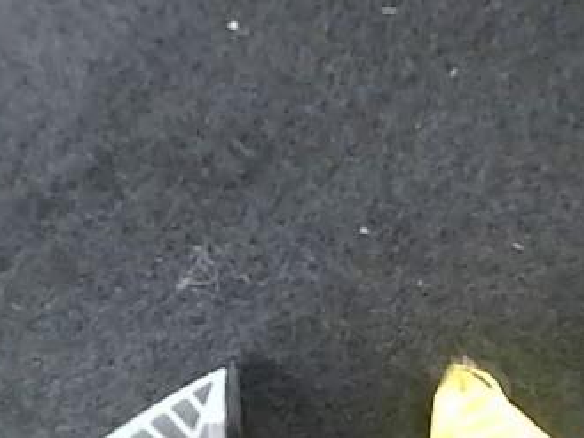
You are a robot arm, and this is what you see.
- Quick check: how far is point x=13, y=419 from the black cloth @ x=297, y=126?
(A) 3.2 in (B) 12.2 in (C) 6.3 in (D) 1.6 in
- A
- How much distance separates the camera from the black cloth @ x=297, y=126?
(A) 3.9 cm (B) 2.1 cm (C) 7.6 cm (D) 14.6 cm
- D
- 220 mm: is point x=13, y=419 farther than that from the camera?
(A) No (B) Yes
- A
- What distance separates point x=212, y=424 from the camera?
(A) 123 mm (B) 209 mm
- A
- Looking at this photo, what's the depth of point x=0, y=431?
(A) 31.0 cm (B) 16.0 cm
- B
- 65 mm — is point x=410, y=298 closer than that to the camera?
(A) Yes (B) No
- B
